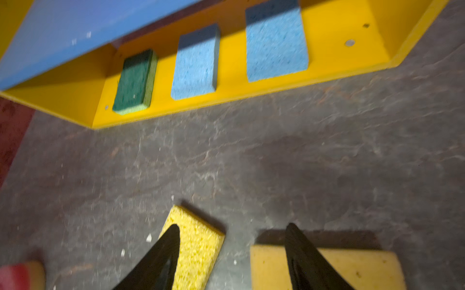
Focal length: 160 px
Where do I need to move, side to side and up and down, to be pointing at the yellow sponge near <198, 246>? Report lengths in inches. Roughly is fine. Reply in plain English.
1 inch to the left and 4 inches down to line up with the yellow sponge near <198, 246>.

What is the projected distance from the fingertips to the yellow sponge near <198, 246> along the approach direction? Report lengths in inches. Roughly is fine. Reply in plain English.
2 inches or so.

